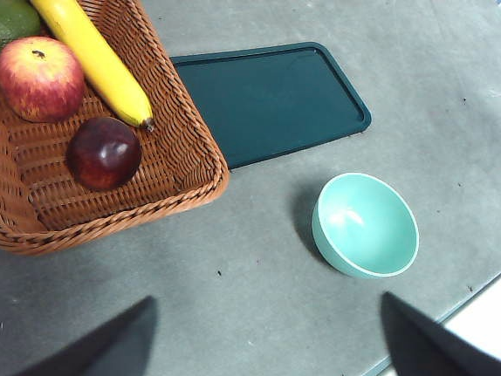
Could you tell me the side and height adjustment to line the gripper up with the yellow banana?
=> left 19.9 cm, up 11.1 cm
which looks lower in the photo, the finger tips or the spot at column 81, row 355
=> the spot at column 81, row 355
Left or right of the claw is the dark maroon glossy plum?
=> left
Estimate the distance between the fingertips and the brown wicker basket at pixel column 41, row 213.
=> roughly 30.1 cm
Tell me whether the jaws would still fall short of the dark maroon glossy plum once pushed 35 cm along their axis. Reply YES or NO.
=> NO
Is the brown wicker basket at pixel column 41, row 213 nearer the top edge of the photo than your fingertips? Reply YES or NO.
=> YES
